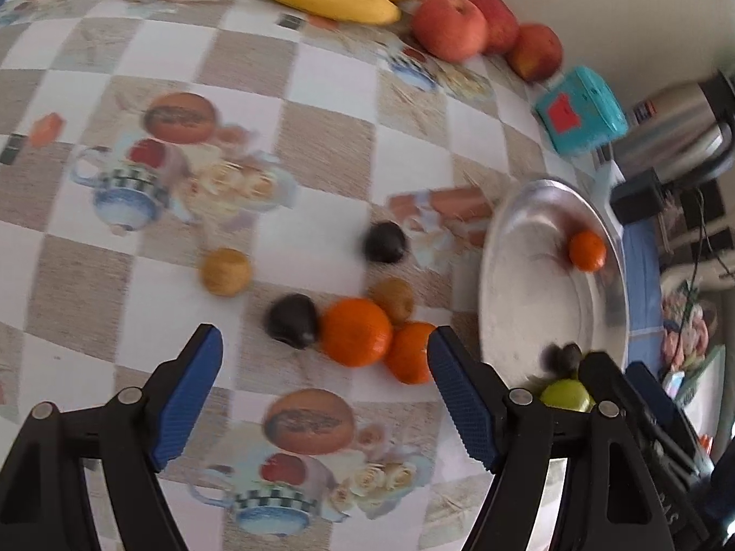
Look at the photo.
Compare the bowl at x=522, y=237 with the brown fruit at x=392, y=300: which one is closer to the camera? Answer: Pretty sure it's the brown fruit.
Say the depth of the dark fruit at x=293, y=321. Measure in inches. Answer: Depth: 6.3 in.
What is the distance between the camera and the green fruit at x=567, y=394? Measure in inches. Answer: Depth: 7.3 in.
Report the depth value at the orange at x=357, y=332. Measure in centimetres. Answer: It's about 15.8 cm away.
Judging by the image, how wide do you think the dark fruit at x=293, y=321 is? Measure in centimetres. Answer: I'd say 2.8 cm.
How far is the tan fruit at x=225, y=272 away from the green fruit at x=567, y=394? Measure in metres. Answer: They're about 0.260 m apart.
